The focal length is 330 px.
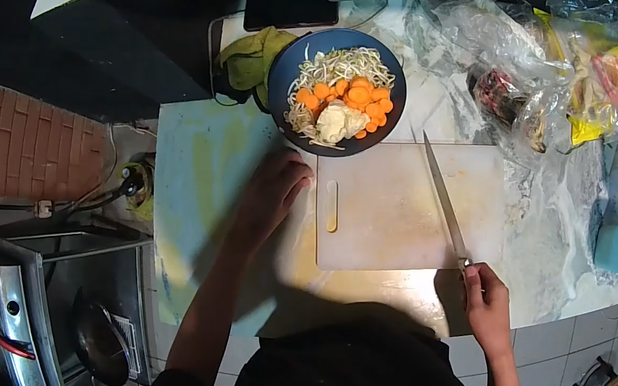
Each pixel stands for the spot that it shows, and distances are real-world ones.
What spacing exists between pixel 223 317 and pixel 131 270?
117.3cm

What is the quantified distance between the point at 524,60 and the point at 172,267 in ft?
2.238

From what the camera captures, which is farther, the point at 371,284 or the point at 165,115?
the point at 165,115

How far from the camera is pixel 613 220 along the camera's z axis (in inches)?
16.83

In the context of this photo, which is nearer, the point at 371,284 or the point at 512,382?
the point at 512,382

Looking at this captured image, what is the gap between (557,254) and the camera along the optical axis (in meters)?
0.443

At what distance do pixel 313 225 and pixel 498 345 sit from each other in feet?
1.045

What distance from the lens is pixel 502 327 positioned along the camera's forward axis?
0.338 meters

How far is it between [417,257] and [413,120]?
211 mm

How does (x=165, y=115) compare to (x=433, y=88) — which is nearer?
(x=433, y=88)

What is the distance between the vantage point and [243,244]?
0.436 m

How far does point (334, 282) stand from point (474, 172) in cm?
27.5

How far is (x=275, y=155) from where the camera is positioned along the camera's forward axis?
0.461 m

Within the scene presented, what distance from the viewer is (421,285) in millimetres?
467

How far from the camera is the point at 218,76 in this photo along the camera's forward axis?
1.624ft

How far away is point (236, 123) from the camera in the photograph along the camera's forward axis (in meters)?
0.517

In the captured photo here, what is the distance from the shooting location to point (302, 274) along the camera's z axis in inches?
19.64

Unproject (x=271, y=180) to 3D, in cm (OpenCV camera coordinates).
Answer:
(-5.1, -1.7, 44.9)

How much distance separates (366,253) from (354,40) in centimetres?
32.2

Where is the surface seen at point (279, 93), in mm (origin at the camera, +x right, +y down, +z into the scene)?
(-46, -149, 475)

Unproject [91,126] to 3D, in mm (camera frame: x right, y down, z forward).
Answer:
(-1023, -297, 1263)
